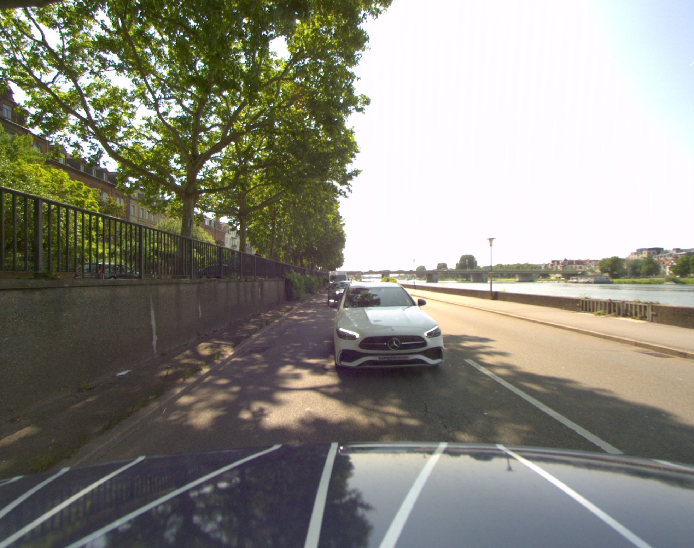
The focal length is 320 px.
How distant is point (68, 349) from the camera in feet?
12.9

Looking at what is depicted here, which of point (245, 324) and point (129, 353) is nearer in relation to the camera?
point (129, 353)

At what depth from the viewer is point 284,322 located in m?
12.4

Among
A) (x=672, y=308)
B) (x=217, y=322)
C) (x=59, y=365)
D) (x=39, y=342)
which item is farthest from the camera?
(x=672, y=308)

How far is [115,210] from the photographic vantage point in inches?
1545

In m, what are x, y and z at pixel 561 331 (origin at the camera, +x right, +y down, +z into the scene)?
(6.57, 1.77, 10.14)

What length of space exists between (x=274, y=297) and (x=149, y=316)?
11.0m

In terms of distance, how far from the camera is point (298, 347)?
26.1ft

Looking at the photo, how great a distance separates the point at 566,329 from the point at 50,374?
483 inches

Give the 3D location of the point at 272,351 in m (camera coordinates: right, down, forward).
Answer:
(-1.82, 1.86, 7.64)

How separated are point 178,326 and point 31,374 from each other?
3223mm

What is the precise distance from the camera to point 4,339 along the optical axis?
3160mm

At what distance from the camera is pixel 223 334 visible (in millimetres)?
8991

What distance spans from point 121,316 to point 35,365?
1503mm

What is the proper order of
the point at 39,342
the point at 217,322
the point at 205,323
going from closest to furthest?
the point at 39,342 → the point at 205,323 → the point at 217,322

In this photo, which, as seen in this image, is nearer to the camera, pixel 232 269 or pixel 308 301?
pixel 232 269

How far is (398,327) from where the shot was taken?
18.0 feet

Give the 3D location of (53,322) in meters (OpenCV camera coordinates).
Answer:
(-3.55, 0.58, 3.73)

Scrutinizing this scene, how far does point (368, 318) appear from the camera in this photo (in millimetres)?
5987

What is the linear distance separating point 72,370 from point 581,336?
11403mm

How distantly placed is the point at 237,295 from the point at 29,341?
7.19 m

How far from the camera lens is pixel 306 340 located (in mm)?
8734

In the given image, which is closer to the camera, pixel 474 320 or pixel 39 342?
pixel 39 342
